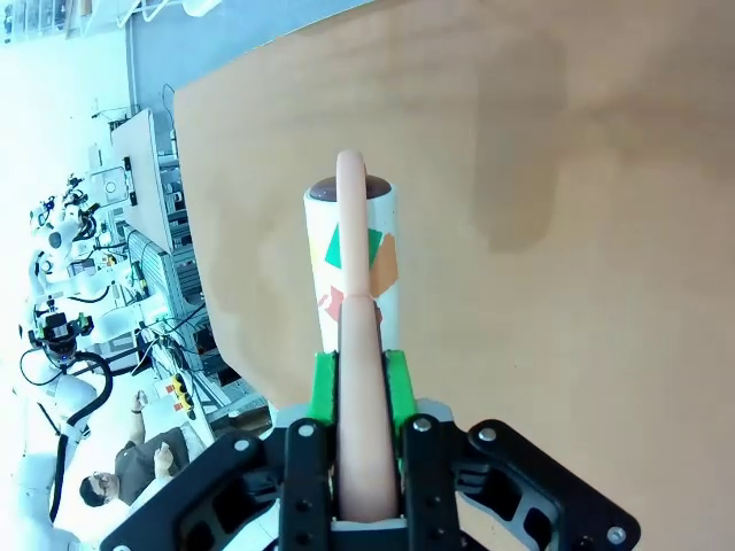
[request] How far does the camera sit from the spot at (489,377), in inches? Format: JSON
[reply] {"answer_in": 13.2}
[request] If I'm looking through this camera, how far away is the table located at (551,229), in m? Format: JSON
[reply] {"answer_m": 0.258}
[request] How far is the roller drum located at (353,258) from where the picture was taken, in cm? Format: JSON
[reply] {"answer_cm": 17.2}
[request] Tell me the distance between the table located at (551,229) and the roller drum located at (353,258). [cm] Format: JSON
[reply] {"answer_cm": 15.8}
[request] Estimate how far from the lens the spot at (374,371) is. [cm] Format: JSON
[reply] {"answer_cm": 13.7}
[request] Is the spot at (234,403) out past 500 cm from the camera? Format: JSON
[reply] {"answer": false}
